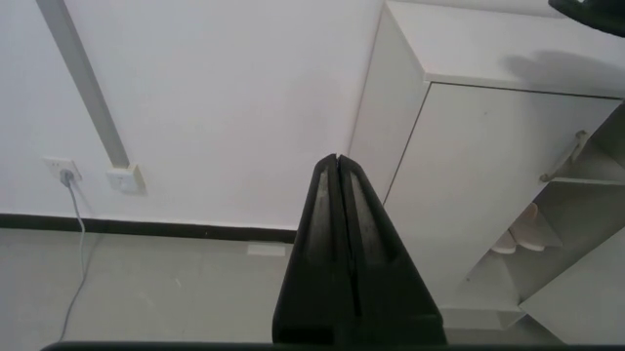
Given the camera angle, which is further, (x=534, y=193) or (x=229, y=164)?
(x=229, y=164)

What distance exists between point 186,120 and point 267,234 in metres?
0.427

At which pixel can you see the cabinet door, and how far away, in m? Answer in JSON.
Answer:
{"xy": [489, 185], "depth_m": 0.447}

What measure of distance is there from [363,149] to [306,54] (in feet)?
0.679

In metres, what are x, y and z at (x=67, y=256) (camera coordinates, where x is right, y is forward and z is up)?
(-0.696, 0.911, -0.225)

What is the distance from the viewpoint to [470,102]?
1.136 feet

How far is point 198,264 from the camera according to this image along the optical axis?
925mm

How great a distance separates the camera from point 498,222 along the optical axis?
51.9cm

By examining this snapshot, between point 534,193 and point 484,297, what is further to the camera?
point 484,297

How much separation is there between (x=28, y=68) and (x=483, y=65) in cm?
78.5

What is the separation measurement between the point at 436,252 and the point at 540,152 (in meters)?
0.246

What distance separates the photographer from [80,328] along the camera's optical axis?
0.797 meters

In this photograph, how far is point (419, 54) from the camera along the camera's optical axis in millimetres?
366

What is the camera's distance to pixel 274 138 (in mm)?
724

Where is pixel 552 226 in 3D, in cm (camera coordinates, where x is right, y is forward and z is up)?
(55.6, 72.8, -11.1)

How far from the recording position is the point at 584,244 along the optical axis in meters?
0.642

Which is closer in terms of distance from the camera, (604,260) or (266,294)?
(604,260)

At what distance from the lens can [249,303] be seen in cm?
86.5
